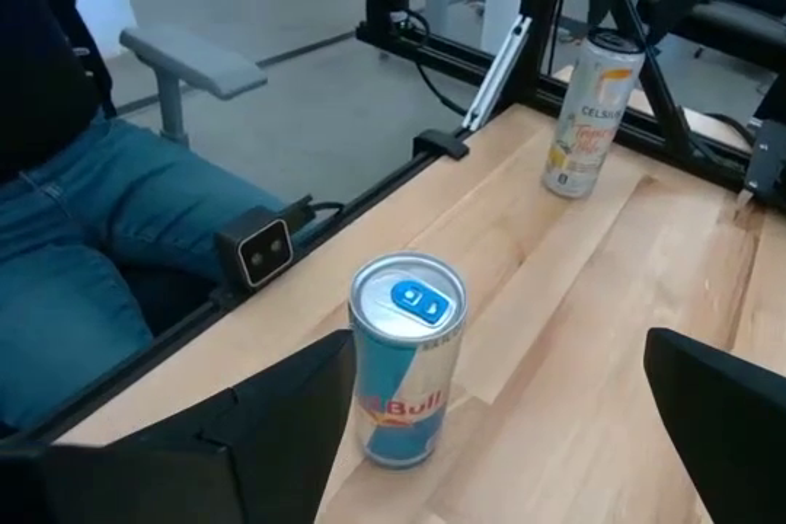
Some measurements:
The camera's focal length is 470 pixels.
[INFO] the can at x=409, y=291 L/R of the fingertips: left
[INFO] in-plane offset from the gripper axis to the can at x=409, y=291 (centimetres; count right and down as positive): (-3, 3)
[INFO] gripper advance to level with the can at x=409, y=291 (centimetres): 10
